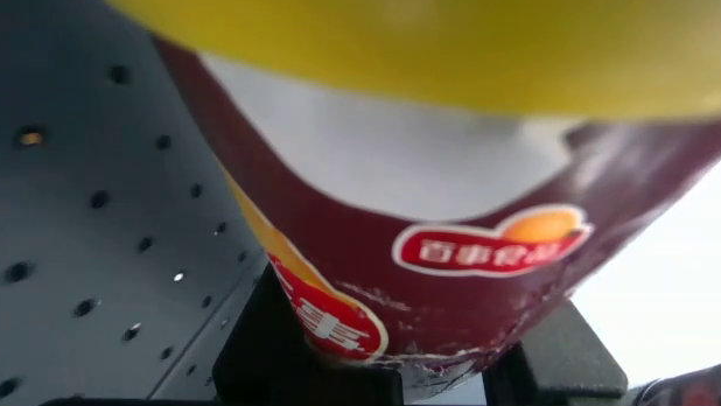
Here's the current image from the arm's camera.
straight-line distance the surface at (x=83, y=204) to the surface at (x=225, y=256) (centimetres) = 7
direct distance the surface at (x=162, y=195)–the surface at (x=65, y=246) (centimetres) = 3
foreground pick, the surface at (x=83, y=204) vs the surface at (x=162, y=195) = surface at (x=83, y=204)
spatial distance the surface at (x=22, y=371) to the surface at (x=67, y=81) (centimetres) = 8
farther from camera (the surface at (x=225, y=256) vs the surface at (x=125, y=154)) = surface at (x=225, y=256)
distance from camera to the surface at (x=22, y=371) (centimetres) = 10
